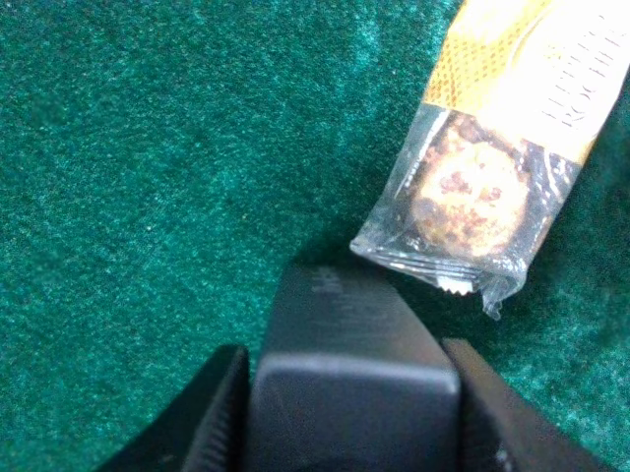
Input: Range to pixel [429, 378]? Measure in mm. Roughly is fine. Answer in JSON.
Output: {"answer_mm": 96}
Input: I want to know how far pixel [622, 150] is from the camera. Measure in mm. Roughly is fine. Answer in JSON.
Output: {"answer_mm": 186}
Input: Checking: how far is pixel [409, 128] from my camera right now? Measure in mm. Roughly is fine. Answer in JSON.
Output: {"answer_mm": 186}
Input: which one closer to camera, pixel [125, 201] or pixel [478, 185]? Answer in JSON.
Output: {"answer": "pixel [478, 185]"}
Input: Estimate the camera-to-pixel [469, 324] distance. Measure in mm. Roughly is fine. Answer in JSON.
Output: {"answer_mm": 198}
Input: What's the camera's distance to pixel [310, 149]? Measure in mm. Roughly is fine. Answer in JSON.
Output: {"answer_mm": 188}
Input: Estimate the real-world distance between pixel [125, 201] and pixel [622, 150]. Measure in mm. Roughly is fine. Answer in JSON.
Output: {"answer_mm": 156}
